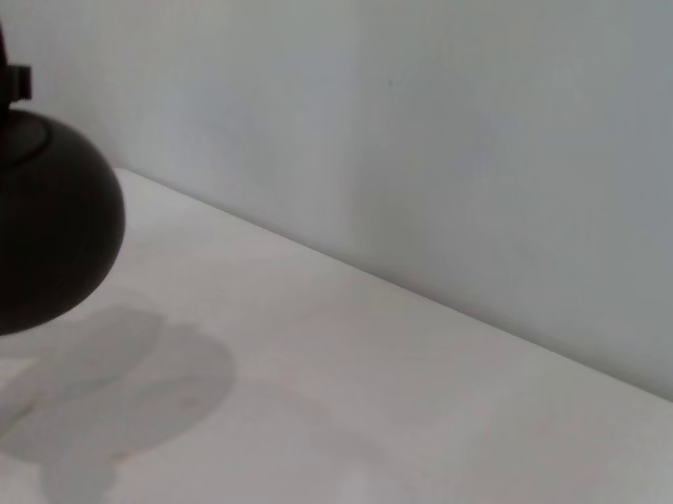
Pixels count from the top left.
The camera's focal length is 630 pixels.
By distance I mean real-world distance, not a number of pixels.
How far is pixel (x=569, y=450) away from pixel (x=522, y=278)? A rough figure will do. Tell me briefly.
Just about 0.13m.
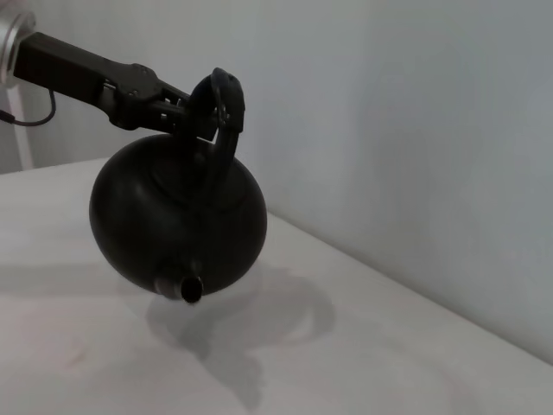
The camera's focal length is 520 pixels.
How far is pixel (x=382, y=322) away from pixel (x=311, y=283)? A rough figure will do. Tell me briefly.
Just about 0.08m.
